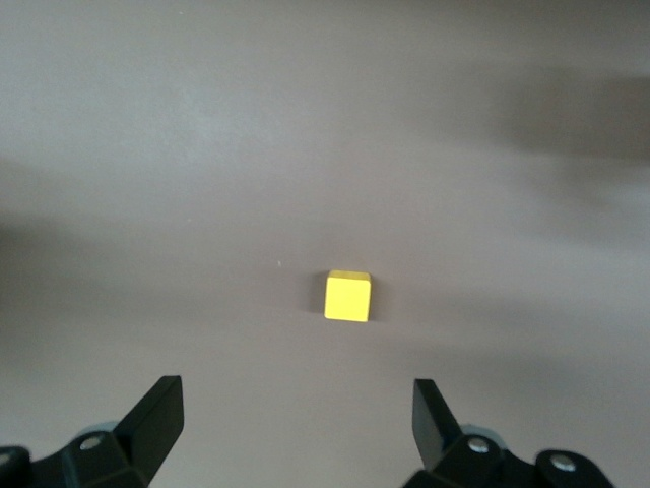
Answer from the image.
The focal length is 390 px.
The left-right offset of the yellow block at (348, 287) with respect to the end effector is 0.038 m to the right.
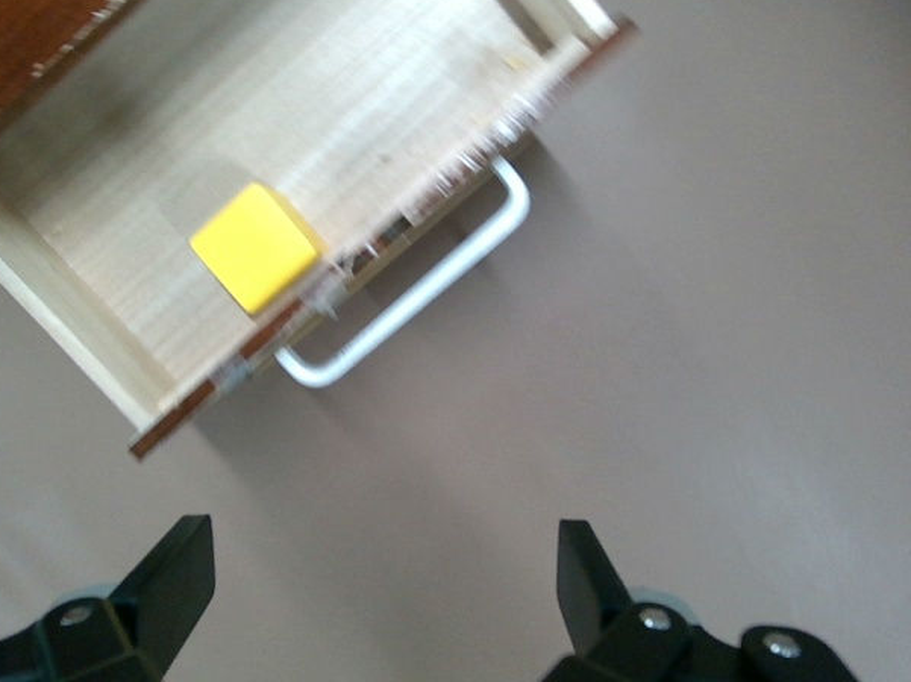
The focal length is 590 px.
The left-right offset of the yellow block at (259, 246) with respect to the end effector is 0.076 m to the left.
